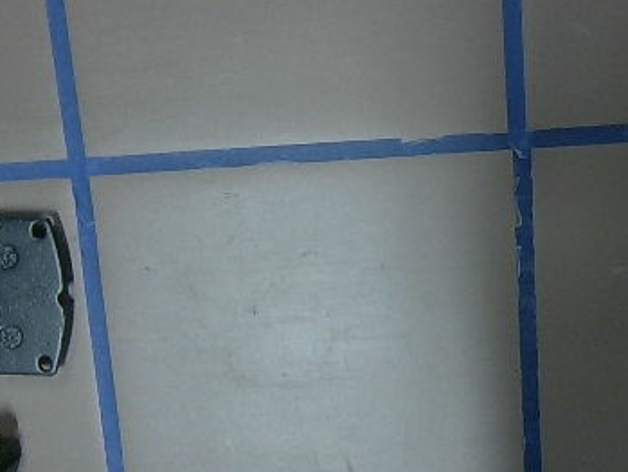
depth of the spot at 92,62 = 18.2 inches
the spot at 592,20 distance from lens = 16.6 inches
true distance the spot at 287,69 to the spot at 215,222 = 3.6 inches
